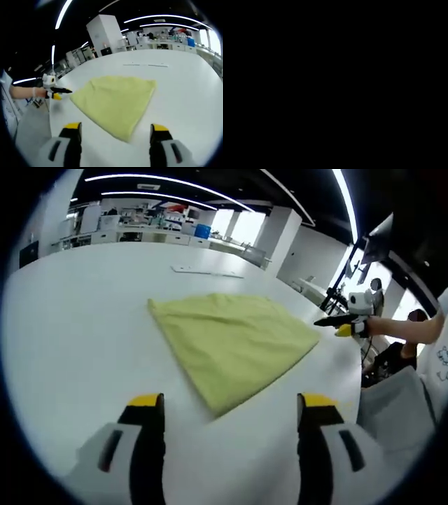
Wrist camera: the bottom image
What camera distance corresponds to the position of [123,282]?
25.7cm

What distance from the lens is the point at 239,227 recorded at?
497.0 cm

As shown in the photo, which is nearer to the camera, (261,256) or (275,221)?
(261,256)

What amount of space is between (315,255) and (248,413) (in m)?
5.28

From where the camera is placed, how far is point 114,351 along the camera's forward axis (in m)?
0.14

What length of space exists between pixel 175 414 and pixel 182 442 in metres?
0.03

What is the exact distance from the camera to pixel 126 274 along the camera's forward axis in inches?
11.43

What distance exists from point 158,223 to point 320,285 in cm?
629.7

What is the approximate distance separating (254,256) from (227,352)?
9.642 feet

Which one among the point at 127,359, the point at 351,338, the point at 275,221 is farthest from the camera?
the point at 275,221

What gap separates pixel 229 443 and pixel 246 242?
19.831 feet

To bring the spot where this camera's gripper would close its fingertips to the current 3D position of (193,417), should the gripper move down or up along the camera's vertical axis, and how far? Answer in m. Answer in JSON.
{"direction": "down", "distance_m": 0.028}

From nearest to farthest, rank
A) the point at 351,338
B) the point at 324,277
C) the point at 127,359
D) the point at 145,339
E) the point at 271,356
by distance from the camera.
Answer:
1. the point at 127,359
2. the point at 145,339
3. the point at 271,356
4. the point at 351,338
5. the point at 324,277

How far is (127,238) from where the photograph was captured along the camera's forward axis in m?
3.01

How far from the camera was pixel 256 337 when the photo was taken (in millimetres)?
254

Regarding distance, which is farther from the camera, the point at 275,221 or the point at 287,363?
the point at 275,221

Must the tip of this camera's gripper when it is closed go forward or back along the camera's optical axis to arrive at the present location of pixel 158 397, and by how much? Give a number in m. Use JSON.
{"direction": "back", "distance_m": 0.031}

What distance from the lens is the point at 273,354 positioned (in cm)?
23.2

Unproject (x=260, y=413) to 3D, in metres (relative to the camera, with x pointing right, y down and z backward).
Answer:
(0.034, 0.088, -0.142)

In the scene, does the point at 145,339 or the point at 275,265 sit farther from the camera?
the point at 275,265

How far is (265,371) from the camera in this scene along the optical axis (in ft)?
0.64

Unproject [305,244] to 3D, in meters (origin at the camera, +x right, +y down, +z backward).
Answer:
(2.579, -3.035, -3.856)

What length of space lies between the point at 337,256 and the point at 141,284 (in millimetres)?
5216

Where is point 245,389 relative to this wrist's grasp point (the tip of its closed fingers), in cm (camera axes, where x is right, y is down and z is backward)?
(2.1, 1.4, -3.7)

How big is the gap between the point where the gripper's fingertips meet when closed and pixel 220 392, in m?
0.03

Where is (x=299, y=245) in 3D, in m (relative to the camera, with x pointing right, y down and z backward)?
(2.423, -3.030, -4.010)

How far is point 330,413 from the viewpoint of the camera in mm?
73
